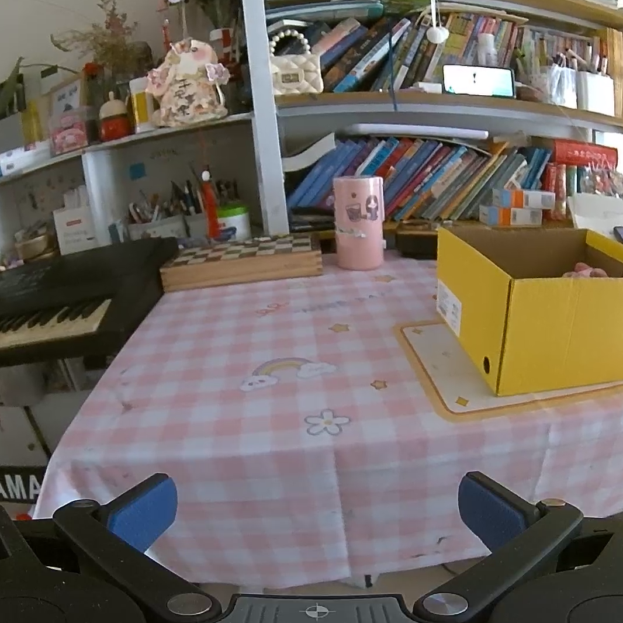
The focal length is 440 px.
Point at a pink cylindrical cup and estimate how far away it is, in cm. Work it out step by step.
Location: (356, 221)
Opposite edges: (334, 224), (383, 222)
Size in the image = √((383 − 334)² + (224 − 222)²) = 49 px
Actual size ≈ 8.5 cm
Distance = focal length × actual size ÷ size in the image = 440 × 8.5 ÷ 49 = 76.3 cm
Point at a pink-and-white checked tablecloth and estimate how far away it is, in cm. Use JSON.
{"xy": [230, 377], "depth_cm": 46.8}
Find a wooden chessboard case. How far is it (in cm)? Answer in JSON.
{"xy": [241, 259], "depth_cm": 72.7}
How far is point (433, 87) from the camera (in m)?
0.74
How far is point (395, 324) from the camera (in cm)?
55.3
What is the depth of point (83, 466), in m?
0.36
